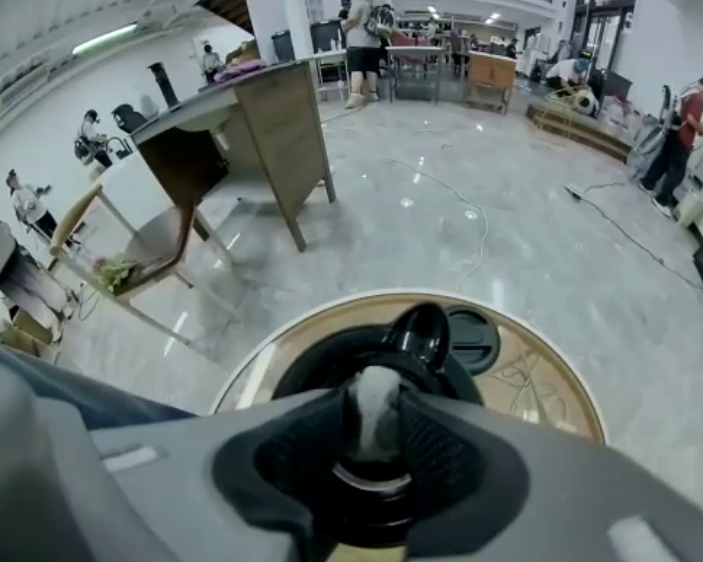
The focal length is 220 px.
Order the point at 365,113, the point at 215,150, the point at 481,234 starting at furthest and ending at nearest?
the point at 365,113 > the point at 215,150 > the point at 481,234

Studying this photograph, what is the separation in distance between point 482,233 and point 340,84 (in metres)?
3.493

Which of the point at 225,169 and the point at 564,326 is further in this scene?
the point at 225,169

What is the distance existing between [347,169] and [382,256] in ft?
2.950

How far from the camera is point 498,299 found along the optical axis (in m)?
0.789

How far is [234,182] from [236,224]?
10.69 inches

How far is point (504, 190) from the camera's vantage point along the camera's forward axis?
46.32 inches

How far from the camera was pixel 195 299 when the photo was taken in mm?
1051

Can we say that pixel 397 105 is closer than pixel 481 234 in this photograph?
No

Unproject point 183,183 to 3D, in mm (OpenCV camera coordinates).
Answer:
(-979, -557, 1051)

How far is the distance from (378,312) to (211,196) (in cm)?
135.4

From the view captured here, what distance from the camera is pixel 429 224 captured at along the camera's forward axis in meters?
1.086

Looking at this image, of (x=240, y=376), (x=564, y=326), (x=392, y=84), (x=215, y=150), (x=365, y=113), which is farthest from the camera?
(x=392, y=84)

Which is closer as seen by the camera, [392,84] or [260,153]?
[260,153]

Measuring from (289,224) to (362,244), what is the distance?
35.9cm

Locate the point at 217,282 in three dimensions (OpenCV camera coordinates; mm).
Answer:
(-726, 7, 1093)

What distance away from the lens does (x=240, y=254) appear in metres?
1.178

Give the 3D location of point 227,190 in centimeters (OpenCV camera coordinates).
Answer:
(-74.5, -53.1, 116.9)

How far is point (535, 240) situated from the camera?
92.5cm

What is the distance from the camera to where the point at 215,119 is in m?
0.720

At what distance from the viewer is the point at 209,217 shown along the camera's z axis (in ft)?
4.824

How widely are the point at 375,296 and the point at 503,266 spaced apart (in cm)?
85.7

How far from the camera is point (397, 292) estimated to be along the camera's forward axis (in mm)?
337
